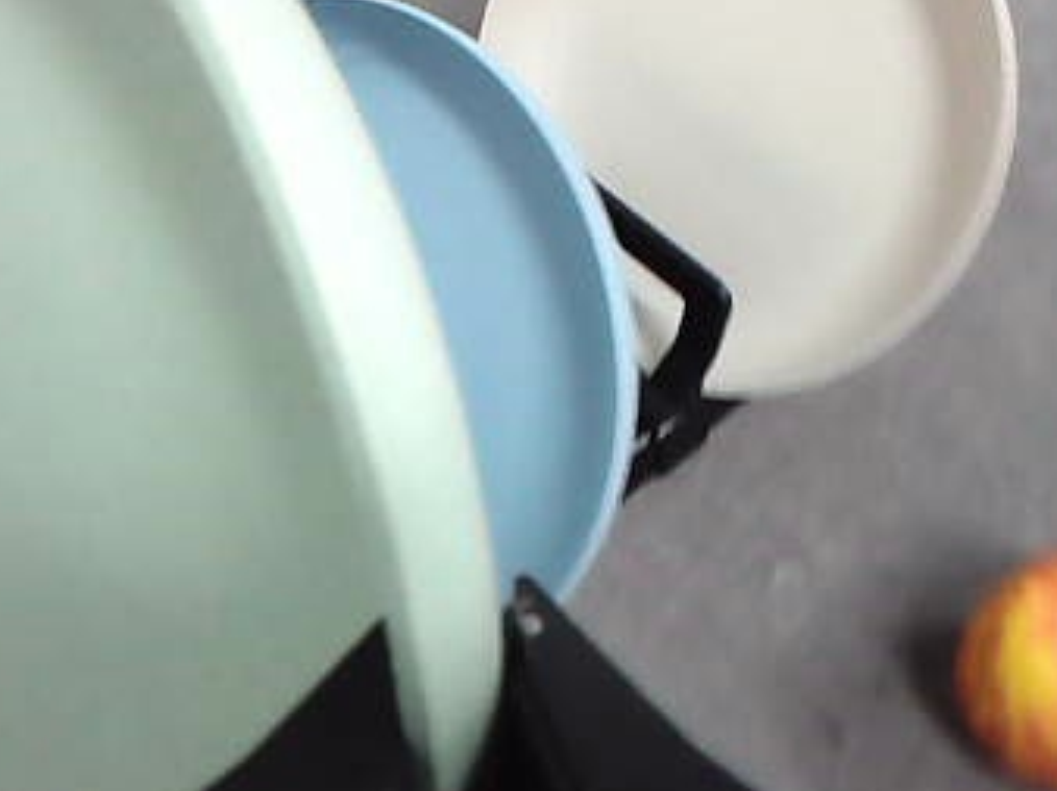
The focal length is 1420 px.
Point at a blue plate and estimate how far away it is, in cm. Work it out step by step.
Location: (508, 226)
Opposite edges: (424, 14), (600, 539)
Span in the image = sqrt((600 - 424)^2 + (539 - 14)^2) = 554 px
Physical span: about 14.3 cm
Distance = focal length * physical span / span in the image = 1420 * 14.3 / 554 = 36.7 cm
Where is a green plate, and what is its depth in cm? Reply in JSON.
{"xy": [29, 367], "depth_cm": 17.7}
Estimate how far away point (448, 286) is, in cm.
40.9
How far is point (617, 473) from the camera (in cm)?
35.5
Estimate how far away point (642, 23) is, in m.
0.513
